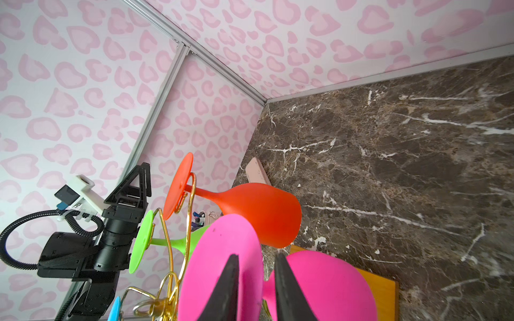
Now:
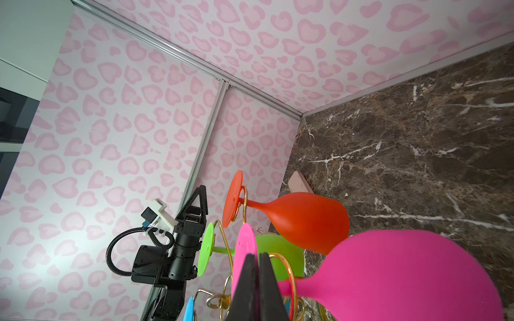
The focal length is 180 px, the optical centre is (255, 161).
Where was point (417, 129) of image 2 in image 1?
[367, 131]
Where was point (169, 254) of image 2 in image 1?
[95, 242]
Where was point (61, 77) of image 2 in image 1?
out of view
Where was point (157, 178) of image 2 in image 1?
[87, 148]
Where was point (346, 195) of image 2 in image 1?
[299, 186]
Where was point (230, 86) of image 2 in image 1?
[190, 52]
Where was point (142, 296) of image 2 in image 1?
[62, 286]
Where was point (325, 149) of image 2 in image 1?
[284, 139]
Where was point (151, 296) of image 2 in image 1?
[73, 288]
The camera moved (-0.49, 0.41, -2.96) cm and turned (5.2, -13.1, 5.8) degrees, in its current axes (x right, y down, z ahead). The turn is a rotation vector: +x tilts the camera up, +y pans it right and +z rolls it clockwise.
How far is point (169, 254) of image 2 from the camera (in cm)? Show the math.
In image 1: (95, 242)
Lens distortion: small, but non-square pixels can throw off triangulation
Depth ≈ 43.7 cm
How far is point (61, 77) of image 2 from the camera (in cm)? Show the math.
In image 1: out of view, so can't triangulate
Depth ≈ 63.2 cm
